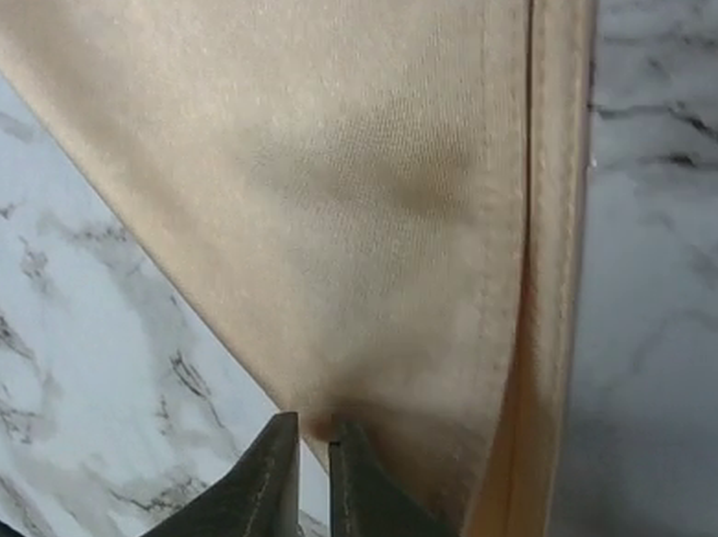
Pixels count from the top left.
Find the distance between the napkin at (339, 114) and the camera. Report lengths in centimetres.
~12.4 cm
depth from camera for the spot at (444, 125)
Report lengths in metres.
~0.114 m
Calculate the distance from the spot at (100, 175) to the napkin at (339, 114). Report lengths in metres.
~0.071 m
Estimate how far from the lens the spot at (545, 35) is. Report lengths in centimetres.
~10.2 cm
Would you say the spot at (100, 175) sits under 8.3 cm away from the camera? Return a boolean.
false
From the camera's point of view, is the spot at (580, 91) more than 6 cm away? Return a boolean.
true
